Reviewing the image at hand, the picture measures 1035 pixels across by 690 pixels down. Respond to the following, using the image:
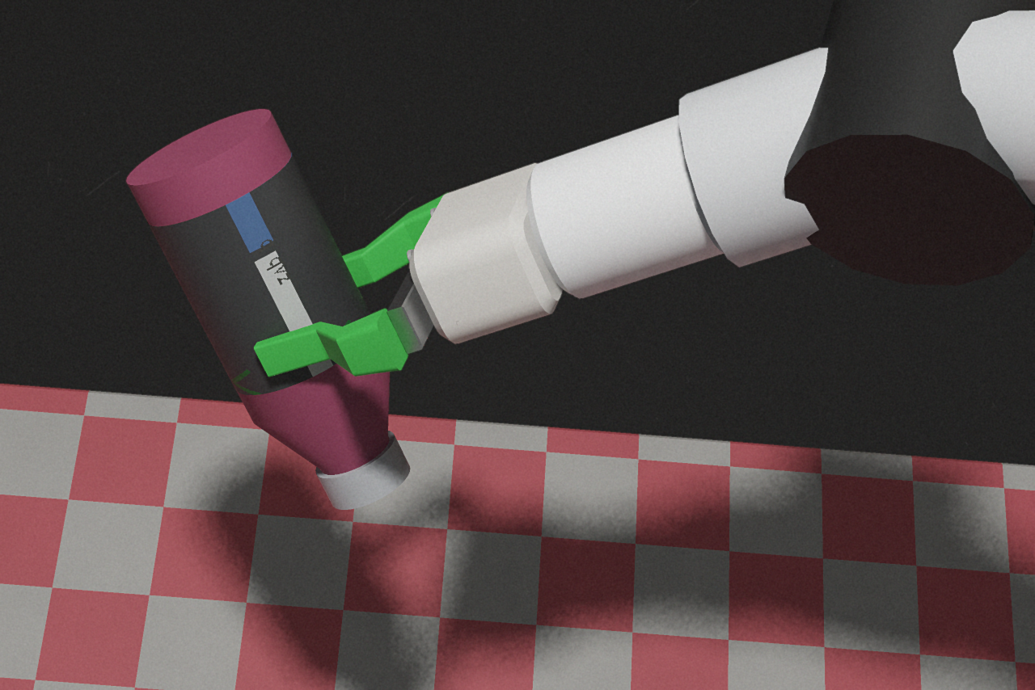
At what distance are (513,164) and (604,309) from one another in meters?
0.194

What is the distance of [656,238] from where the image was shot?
617 millimetres

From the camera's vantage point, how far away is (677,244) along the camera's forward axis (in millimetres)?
618

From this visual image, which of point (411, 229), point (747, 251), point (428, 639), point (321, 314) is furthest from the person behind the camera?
point (428, 639)

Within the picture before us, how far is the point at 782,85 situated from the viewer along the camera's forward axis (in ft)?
1.965

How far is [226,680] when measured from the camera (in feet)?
2.973

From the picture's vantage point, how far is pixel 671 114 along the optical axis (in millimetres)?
2150

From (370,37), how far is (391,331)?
1.593 metres

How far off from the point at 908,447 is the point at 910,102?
4.741 feet

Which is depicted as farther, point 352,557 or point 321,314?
point 352,557

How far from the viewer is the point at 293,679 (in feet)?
2.980

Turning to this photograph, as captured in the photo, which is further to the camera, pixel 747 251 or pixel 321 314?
pixel 321 314

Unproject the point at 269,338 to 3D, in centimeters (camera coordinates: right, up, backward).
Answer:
(-8.0, 0.2, -65.1)

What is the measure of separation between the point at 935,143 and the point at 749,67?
1.654 metres

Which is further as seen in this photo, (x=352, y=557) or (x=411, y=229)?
(x=352, y=557)

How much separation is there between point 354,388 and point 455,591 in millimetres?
286

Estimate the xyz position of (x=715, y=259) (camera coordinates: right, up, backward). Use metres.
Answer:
(0.201, 0.087, -2.065)

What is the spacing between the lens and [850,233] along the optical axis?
23.76 inches

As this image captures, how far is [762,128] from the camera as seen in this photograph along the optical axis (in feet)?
1.954

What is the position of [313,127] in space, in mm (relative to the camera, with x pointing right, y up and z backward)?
(-213, 227, -2115)

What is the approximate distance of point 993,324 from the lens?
6.714 feet

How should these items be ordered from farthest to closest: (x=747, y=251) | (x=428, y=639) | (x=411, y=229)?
(x=428, y=639) > (x=411, y=229) > (x=747, y=251)

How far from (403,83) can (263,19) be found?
17.1 cm
